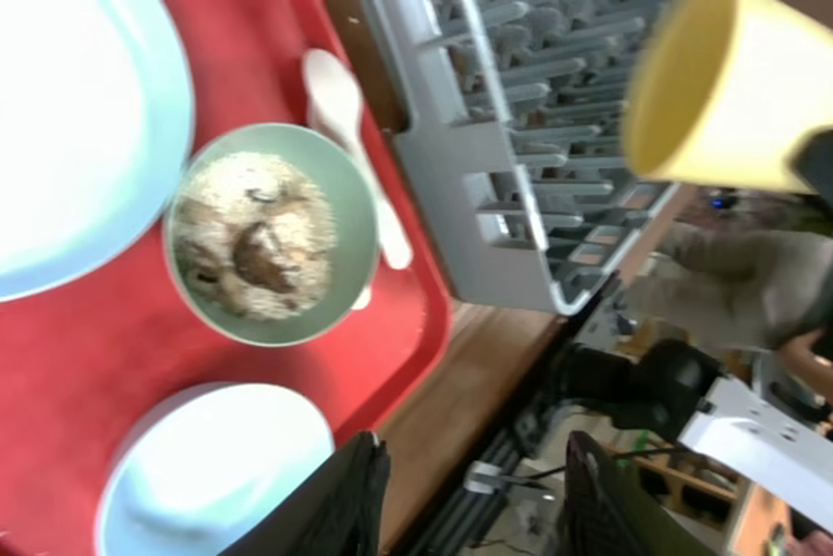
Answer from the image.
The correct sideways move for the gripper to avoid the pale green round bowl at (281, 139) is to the right.
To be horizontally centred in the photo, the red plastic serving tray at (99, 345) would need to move right.
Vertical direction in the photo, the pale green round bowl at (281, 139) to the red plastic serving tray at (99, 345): down.
